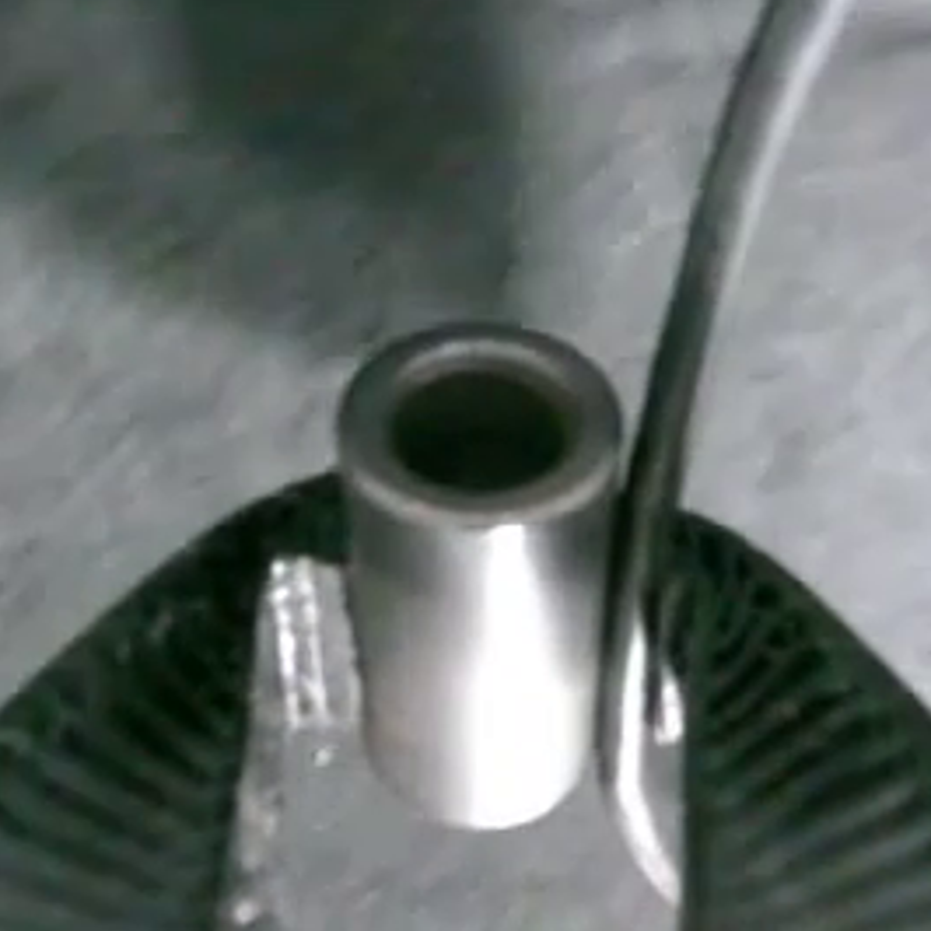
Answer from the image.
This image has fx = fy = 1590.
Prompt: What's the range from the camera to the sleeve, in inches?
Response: 4.5 inches

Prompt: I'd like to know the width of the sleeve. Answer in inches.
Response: 0.8 inches

